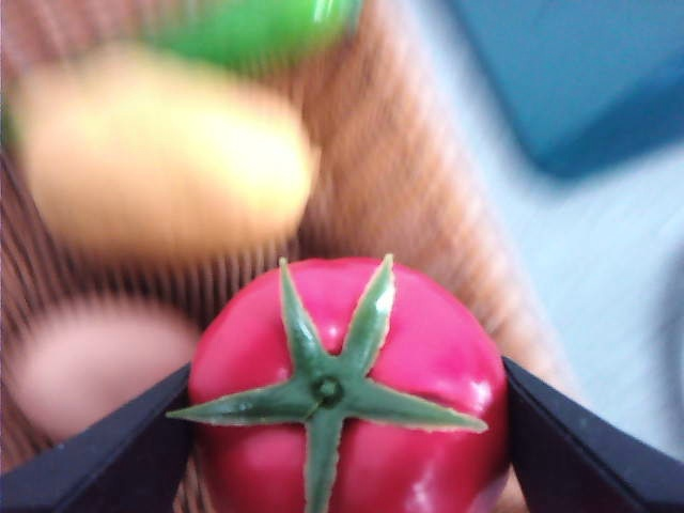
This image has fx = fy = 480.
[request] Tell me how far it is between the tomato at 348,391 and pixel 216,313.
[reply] 120 mm
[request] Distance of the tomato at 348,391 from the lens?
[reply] 102 mm
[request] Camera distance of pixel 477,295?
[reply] 179 mm
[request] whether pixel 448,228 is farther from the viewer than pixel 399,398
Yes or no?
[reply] Yes
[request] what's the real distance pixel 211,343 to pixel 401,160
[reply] 113 mm
